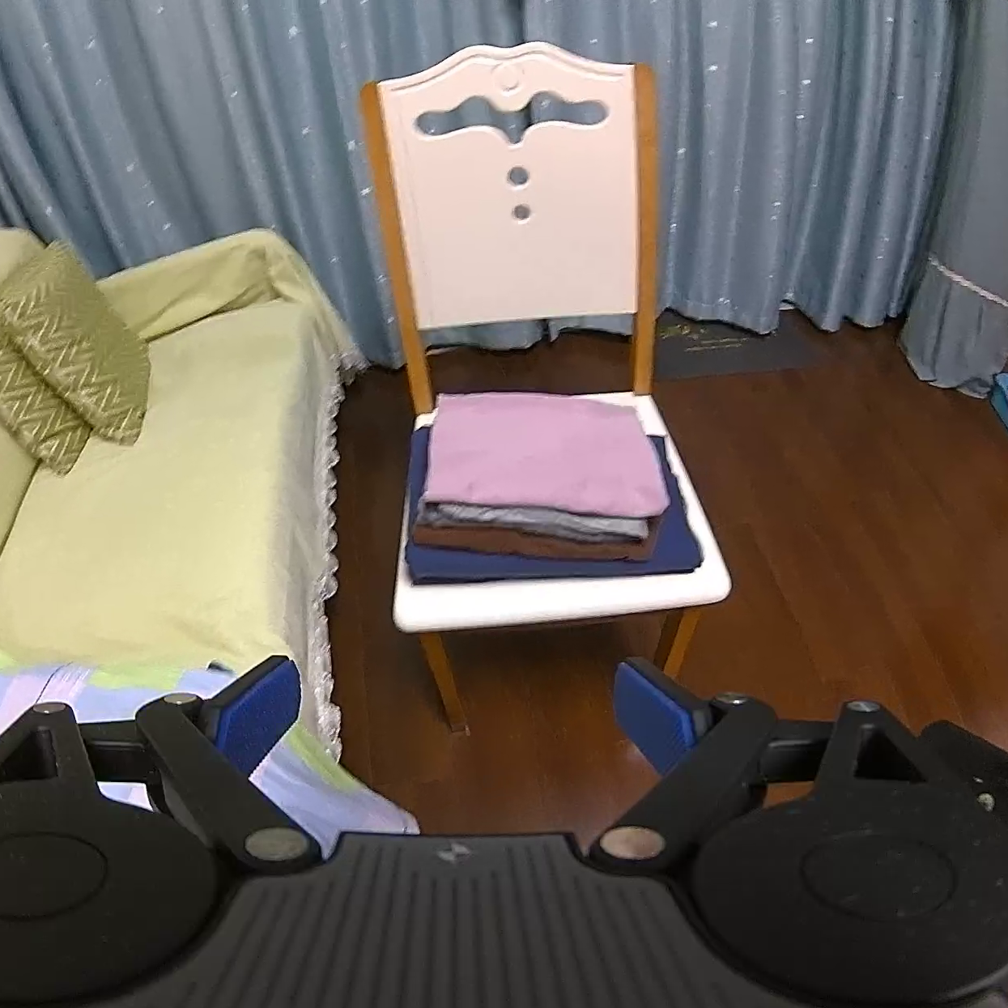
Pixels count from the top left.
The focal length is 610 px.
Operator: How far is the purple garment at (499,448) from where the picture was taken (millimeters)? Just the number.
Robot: 668
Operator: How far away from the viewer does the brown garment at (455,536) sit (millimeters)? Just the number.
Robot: 657
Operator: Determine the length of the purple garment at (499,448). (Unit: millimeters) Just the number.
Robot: 261
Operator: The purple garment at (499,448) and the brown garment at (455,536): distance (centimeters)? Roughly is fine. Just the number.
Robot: 11
